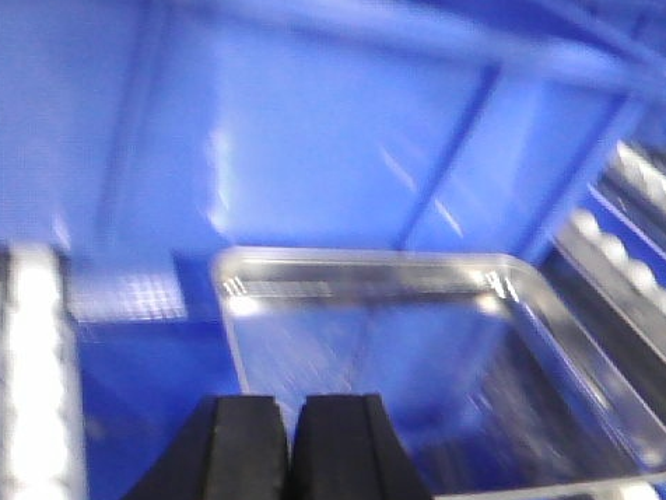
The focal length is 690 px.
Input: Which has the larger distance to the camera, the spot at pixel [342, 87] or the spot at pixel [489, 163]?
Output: The spot at pixel [489, 163]
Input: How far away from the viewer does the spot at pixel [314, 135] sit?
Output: 14.8 inches
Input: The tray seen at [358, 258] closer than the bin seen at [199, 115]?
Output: Nope
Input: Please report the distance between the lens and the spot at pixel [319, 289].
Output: 17.3 inches
